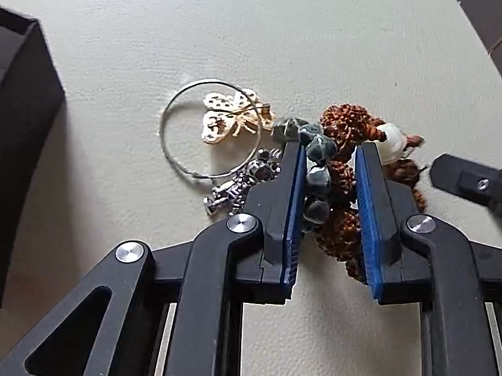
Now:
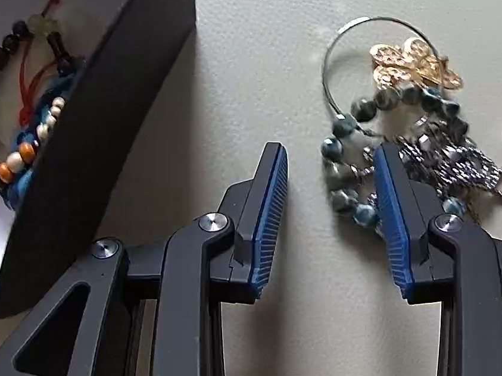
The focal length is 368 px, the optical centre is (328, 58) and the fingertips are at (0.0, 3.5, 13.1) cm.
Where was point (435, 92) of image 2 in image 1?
[255, 134]
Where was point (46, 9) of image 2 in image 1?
out of view
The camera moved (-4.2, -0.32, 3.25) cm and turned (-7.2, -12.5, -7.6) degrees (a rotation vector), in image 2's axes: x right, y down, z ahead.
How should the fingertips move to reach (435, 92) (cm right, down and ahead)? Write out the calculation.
Match in image 1: (255, 134)
Lens distortion: small
Corrected for the turn = (255, 134) rotated by (7.2, 12.5, 7.6) degrees = (331, 81)
Parallax in x = 331 - 435 = -104 px
Pixels from centre = 331 - 328 = 3 px
Depth = (focal length * move right - pixels from centre * move ahead) / parallax = (368 * (-4.2) - 3 * 3.25) / (-104) = (-1545.6 - 9.75) / (-104) = -1555.35 / (-104) = 15.0 cm
Right of the camera = (x - centre x) * depth / focal length = (435 - 328) * 15.0 / 368 = 4.4 cm
Down from the camera = (y - centre y) * depth / focal length = (92 - 58) * 15.0 / 368 = 1.4 cm
Offset = (right, down, depth) - fingertips = (4.4, 1.4, 15.0) - (0.0, 3.5, 13.1) = (4.4, -2.1, 1.9) cm
Between the fingers? no
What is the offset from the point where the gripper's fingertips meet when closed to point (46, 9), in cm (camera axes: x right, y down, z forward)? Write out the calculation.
Match in image 1: out of view, so can't triangulate
Estimated depth: about 11.9 cm
Right of the camera: about -11.7 cm
Down from the camera: about -2.1 cm
Offset = (right, down, depth) - fingertips = (-11.7, -2.1, 11.9) - (0.0, 3.5, 13.1) = (-11.7, -5.6, -1.2) cm
Between the fingers? no
